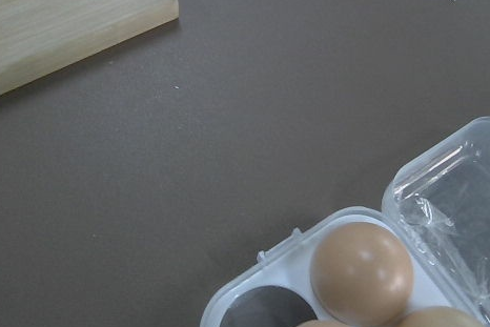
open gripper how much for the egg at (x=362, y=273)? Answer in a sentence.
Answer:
In reality, the egg at (x=362, y=273) is 0.041 m wide.
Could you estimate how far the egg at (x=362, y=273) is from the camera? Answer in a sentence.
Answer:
The z-distance from the camera to the egg at (x=362, y=273) is 0.186 m.
